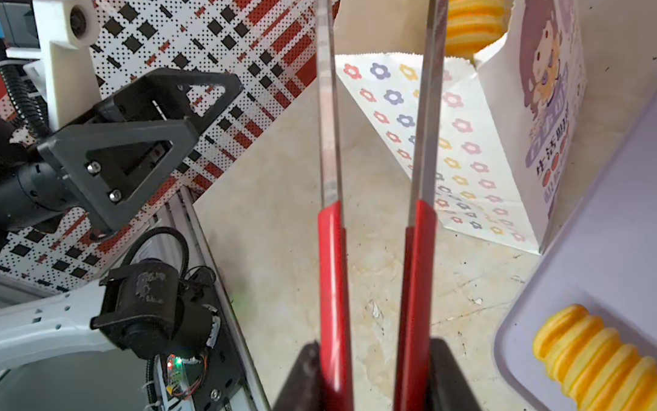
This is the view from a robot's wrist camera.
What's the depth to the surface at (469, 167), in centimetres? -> 30.4 cm
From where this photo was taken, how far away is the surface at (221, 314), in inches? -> 23.9 in
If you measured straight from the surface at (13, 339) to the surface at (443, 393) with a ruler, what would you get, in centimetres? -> 54.9 cm
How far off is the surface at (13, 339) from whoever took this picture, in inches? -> 19.3 in
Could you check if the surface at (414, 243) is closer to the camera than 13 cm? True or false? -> True
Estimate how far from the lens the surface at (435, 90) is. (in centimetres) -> 9.5 cm
